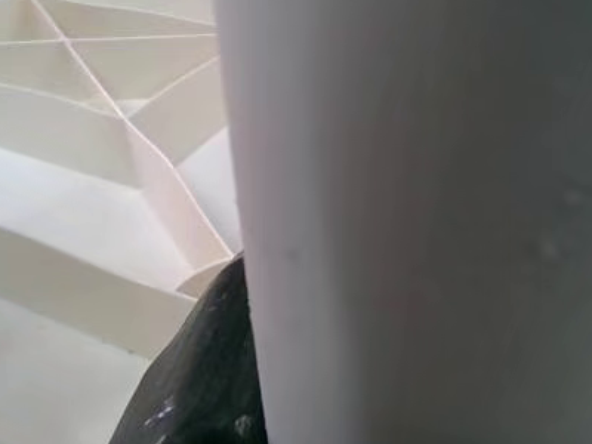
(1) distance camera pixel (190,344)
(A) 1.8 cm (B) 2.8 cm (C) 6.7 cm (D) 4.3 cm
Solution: C
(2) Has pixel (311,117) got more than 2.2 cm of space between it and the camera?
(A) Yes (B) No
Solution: A
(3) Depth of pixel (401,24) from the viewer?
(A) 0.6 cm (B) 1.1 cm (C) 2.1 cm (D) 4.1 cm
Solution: D
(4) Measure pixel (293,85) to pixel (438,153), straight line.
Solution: 1.3 cm.
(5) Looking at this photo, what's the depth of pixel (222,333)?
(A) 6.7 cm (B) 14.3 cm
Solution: A
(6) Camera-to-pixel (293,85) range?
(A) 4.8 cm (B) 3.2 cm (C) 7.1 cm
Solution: A
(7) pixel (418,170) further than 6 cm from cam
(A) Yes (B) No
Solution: B
